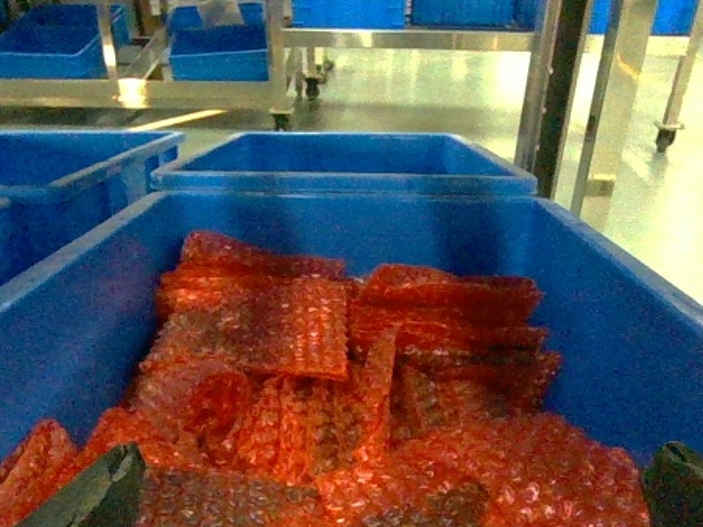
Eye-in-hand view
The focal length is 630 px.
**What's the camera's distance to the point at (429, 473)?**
29.2 cm, roughly.

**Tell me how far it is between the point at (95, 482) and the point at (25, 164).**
Approximately 105.9 cm.

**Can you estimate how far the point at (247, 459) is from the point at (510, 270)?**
The distance is about 35.1 cm.

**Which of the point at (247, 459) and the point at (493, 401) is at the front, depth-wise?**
Should be the point at (247, 459).

